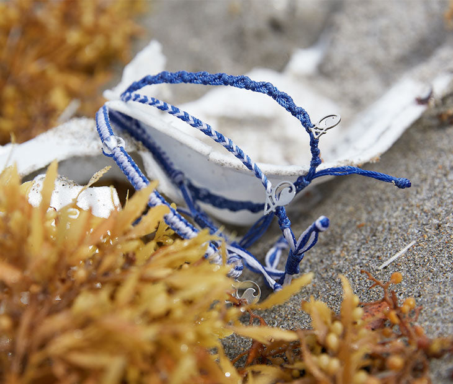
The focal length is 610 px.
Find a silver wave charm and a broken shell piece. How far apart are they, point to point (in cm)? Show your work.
Silver wave charm: at (279, 196), depth ≈ 19.6 cm
Broken shell piece: at (71, 192), depth ≈ 20.2 cm
Offset across the image ≈ 6.8 cm
Depth offset = 20.2 - 19.6 = 0.6 cm
Total distance = sqrt(offset across the image^2 + depth offset^2) = sqrt(6.8^2 + 0.6^2) = 6.8 cm
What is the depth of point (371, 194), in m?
0.237
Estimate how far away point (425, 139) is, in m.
0.252
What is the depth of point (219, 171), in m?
0.218
